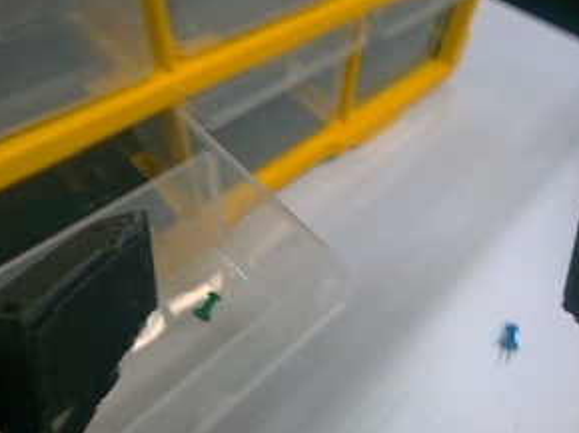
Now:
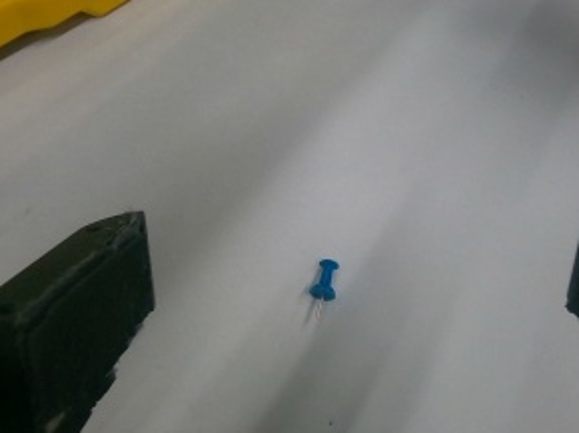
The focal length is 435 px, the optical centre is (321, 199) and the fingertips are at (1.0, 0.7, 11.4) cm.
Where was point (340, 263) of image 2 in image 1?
[520, 323]
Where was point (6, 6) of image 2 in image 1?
[324, 145]
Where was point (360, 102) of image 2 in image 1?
[527, 219]
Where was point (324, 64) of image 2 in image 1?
[500, 190]
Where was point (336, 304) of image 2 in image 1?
[518, 352]
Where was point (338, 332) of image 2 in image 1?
[520, 371]
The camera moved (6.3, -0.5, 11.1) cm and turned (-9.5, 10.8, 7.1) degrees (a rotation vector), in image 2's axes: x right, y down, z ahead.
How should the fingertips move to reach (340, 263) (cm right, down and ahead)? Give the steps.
Same point in image 1: (520, 323)
Lens distortion: small
Without the rotation = (520, 323) rotated by (9.5, -10.8, -7.1) degrees = (432, 224)
Disparity in x = 432 - 340 = 92 px
Pixels from centre = 432 - 321 = 111 px
Depth = (focal length * move right - pixels from centre * move ahead) / disparity = (435 * 6.3 - 111 * 11.1) / 92 = (2740.5 - 1232.1) / 92 = 1508.4 / 92 = 16.4 cm
Right of the camera = (x - centre x) * depth / focal length = (340 - 321) * 16.4 / 435 = 0.7 cm
Down from the camera = (y - centre y) * depth / focal length = (263 - 199) * 16.4 / 435 = 2.4 cm
Offset = (right, down, depth) - fingertips = (0.7, 2.4, 16.4) - (1.0, 0.7, 11.4) = (-0.3, 1.7, 5.0) cm
Between the fingers? no
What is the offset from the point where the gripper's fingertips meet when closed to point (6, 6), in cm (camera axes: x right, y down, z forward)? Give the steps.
Same point in image 1: (324, 145)
Lens distortion: small
Without the rotation = (324, 145) rotated by (9.5, -10.8, -7.1) degrees = (228, 73)
Disparity in x = 228 - 6 = 222 px
Pixels from centre = 228 - 321 = -93 px
Depth = (focal length * move right - pixels from centre * move ahead) / disparity = (435 * 6.3 - (-93) * 11.1) / 222 = (2740.5 - (-1032.3)) / 222 = 3772.8 / 222 = 17.0 cm
Right of the camera ≈ -12.5 cm
Down from the camera ≈ -7.6 cm
Offset = (right, down, depth) - fingertips = (-12.5, -7.6, 17.0) - (1.0, 0.7, 11.4) = (-13.5, -8.3, 5.6) cm
Between the fingers? no
